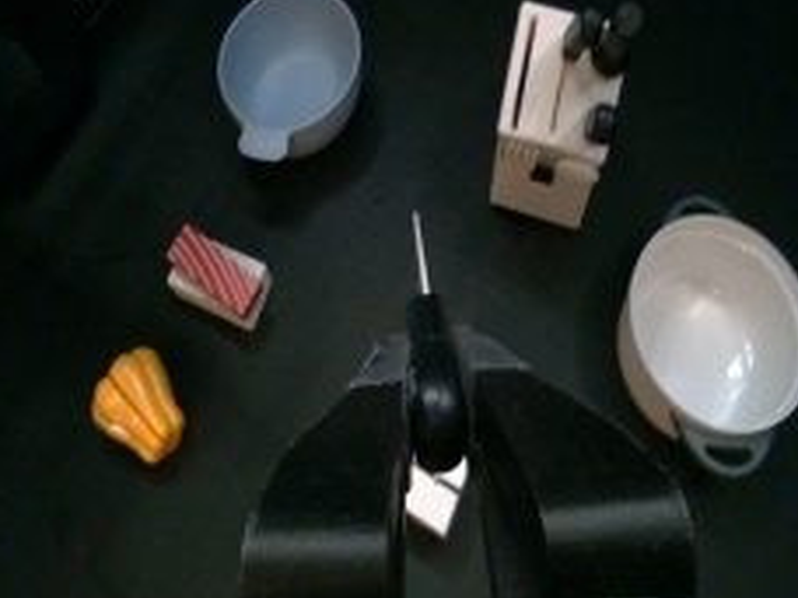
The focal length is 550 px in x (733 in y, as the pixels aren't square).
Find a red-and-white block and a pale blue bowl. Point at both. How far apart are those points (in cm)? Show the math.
Red-and-white block: at (218, 274), depth ~ 44.3 cm
Pale blue bowl: at (281, 64), depth ~ 51.6 cm
Offset in the image plane ~ 15.3 cm
Depth offset = 51.6 - 44.3 = 7.3 cm
Straight-line distance = sqrt(offset in the image plane**2 + depth offset**2) = sqrt(15.3**2 + 7.3**2) = 17.0 cm
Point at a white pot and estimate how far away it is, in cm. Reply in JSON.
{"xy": [719, 330], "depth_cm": 41.5}
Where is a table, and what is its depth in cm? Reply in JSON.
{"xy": [99, 180], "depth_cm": 52.6}
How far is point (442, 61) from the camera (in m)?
0.530
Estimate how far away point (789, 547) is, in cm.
37.4
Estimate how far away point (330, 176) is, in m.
0.502
